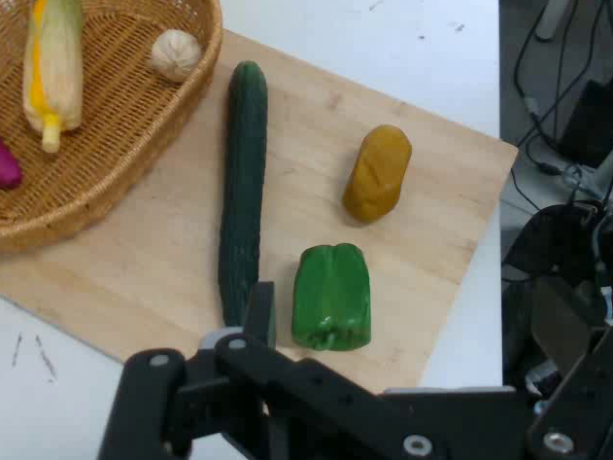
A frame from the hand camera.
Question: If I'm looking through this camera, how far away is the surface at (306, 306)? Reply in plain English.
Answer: Approximately 452 millimetres.

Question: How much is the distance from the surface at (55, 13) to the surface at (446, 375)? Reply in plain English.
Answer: They're about 479 millimetres apart.

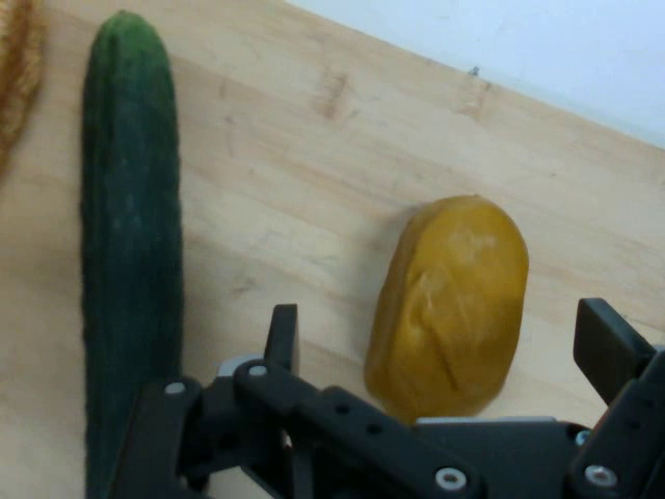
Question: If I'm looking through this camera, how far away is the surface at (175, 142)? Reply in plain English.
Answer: Approximately 250 millimetres.

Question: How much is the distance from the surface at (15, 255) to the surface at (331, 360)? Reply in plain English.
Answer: They're about 134 millimetres apart.

